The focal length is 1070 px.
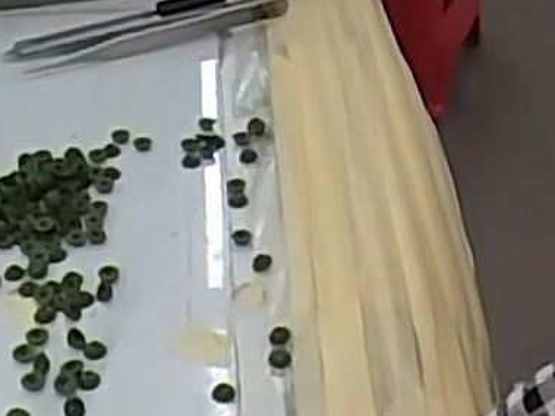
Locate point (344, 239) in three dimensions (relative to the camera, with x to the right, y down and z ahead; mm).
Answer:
(23, 11, 374)

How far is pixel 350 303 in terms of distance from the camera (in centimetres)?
34.9

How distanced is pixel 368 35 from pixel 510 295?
50.53 inches

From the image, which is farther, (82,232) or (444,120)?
(444,120)

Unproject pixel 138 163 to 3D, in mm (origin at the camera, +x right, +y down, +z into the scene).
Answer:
(-55, -17, 425)

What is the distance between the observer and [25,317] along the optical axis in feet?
1.158

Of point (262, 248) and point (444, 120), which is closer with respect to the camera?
point (262, 248)

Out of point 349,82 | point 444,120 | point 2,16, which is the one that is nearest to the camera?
point 349,82

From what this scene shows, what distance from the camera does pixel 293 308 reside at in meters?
0.354

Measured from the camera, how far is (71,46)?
485mm

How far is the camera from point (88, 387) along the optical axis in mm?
331

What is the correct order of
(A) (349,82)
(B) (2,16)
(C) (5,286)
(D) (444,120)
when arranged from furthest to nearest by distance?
(D) (444,120), (B) (2,16), (A) (349,82), (C) (5,286)

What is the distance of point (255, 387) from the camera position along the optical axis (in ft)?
1.088

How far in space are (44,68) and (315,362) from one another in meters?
0.214

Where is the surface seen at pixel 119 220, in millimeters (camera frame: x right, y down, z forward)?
(-58, 5, 394)

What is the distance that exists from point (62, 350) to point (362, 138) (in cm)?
15.0

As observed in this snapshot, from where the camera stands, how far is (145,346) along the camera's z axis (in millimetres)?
345

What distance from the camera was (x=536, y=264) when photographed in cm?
174.8

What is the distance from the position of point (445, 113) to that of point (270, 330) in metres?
1.505

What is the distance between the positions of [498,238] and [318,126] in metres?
1.359

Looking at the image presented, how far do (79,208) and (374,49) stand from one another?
0.160 m

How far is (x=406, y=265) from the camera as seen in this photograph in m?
0.365

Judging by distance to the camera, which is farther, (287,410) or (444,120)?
(444,120)
